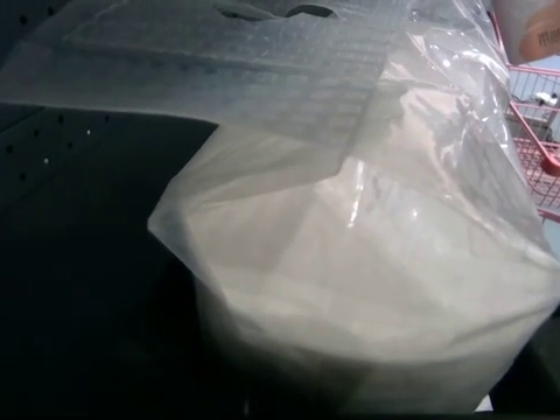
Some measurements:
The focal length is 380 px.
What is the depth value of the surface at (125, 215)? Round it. 32 centimeters
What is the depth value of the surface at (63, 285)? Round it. 27 centimeters
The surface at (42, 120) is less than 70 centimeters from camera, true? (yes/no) yes
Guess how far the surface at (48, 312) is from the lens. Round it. 25 centimeters
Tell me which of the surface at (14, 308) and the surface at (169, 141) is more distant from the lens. the surface at (169, 141)
